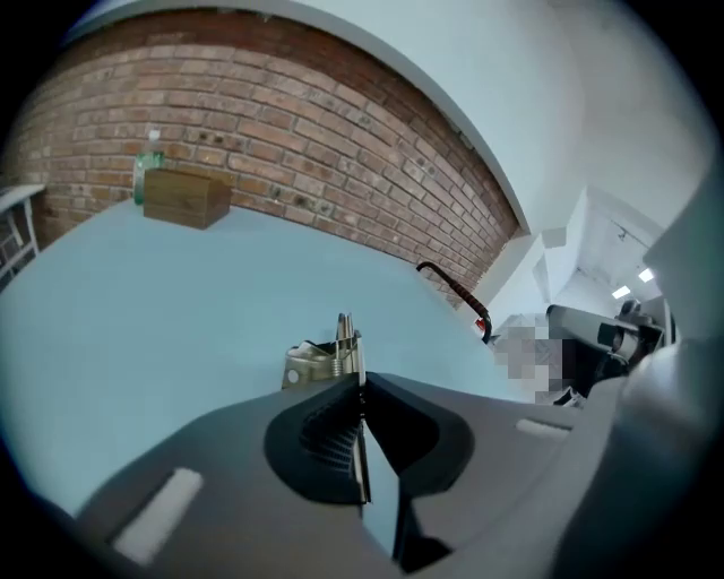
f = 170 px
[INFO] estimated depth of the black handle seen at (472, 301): 22.5 in
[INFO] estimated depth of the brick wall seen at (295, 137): 16.4 in
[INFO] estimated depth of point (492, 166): 23.4 in
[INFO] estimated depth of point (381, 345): 11.3 in
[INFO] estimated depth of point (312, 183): 20.8 in
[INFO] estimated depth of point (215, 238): 11.7 in
